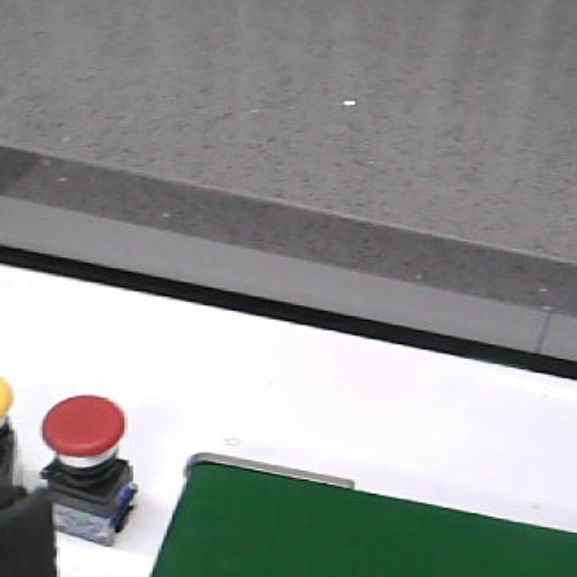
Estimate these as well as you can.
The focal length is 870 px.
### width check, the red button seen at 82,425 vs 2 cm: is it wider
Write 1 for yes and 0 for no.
1

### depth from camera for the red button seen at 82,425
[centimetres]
~41.8 cm

